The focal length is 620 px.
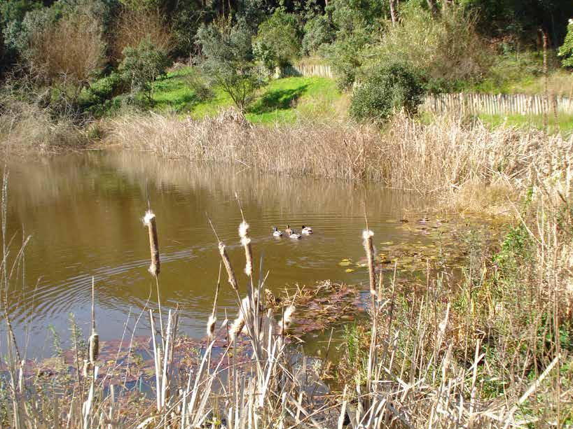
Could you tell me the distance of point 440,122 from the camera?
38.0 ft

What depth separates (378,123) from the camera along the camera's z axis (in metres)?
14.9

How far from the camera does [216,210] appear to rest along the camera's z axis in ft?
35.2

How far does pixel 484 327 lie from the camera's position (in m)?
4.12

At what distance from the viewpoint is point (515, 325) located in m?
3.47

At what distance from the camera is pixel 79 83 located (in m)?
28.0

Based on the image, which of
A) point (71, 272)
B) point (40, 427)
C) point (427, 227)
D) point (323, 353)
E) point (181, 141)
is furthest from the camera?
point (181, 141)

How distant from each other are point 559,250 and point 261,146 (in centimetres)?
1161

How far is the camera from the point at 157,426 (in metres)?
2.19

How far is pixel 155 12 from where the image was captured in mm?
33936

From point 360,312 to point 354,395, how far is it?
2.47 meters

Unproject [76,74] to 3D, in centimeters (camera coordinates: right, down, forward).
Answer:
(-955, -637, 2830)

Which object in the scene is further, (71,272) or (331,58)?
(331,58)

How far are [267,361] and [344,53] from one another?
21393 mm

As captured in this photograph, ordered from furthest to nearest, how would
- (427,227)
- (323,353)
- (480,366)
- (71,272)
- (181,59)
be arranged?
(181,59), (427,227), (71,272), (323,353), (480,366)

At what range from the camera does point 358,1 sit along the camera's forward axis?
2546cm

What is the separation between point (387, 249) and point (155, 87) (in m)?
25.5

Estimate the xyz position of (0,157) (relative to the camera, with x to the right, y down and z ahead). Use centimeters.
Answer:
(-1003, -201, 2171)

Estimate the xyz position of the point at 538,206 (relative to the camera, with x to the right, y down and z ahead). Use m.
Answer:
(1.72, -0.05, 4.25)

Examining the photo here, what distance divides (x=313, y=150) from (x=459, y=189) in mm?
4648

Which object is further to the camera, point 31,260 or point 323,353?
point 31,260

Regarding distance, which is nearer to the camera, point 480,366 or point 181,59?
point 480,366

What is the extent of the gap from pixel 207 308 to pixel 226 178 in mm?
9184
